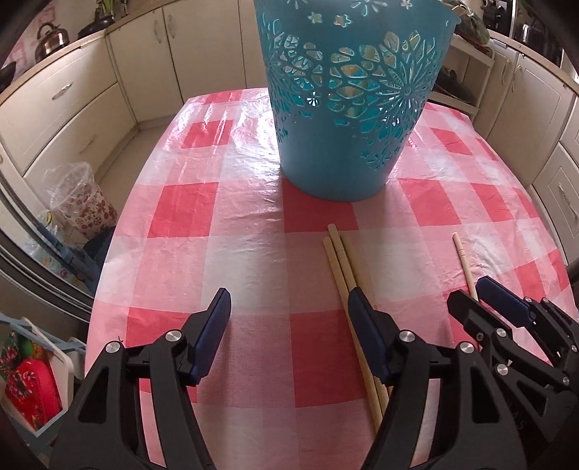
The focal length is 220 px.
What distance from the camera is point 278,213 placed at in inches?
6.65

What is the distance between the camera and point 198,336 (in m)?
0.074

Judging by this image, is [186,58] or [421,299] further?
[186,58]

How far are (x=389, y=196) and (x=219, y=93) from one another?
0.306 meters

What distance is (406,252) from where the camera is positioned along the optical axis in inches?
5.89

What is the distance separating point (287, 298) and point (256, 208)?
7.5 centimetres

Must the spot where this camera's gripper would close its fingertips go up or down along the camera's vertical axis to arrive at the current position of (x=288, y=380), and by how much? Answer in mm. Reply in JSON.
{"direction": "down", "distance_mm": 46}

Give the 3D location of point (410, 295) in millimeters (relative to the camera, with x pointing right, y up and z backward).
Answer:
(83, -41, -131)

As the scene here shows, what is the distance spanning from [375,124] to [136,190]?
0.683 feet

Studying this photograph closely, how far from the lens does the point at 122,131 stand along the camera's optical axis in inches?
37.18

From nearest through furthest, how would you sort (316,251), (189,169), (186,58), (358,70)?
(358,70), (316,251), (189,169), (186,58)

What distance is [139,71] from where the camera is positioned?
75.7 cm

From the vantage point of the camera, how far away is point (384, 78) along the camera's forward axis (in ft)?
0.273

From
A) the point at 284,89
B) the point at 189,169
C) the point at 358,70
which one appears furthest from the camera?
the point at 189,169

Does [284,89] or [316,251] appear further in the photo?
[316,251]

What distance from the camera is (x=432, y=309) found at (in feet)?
0.406

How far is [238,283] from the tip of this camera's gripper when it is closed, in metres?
0.032

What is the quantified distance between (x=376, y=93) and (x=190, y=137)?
213 mm

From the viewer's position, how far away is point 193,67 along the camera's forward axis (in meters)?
0.808

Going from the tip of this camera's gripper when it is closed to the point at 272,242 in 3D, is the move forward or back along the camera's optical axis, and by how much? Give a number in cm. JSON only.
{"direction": "forward", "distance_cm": 2.4}

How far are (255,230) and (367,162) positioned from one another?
0.302 feet

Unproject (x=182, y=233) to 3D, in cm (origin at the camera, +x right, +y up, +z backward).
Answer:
(-8.0, 0.1, -15.7)

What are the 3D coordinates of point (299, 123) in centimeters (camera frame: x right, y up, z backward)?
(0.7, 7.0, -12.7)

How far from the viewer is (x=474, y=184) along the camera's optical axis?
194mm

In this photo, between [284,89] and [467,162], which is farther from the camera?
[467,162]

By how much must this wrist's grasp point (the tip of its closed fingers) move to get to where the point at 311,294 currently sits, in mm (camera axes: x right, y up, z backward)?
(14, -2, -3)

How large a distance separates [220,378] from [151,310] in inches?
2.53
